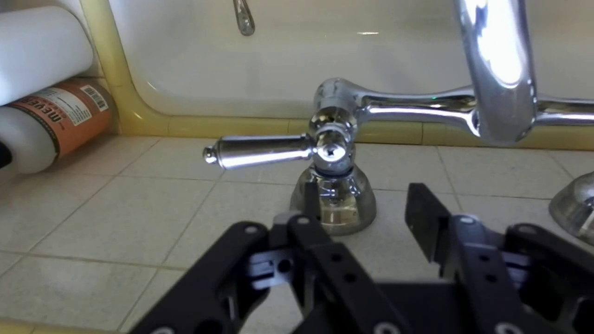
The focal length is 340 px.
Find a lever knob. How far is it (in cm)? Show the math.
Location: (264, 150)
Edge pixels: (202, 153), (312, 150)
Size in pixels = sqrt((312 - 202)**2 + (153 - 150)**2) = 110 px
Actual size ~ 6.3 cm
Depth = focal length * actual size / size in pixels = 340 * 6.3 / 110 = 19.5 cm
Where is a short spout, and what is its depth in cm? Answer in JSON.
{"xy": [503, 74], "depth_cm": 16.0}
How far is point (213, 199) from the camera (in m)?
0.30
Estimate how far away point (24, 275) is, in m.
0.24
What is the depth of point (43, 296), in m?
0.22
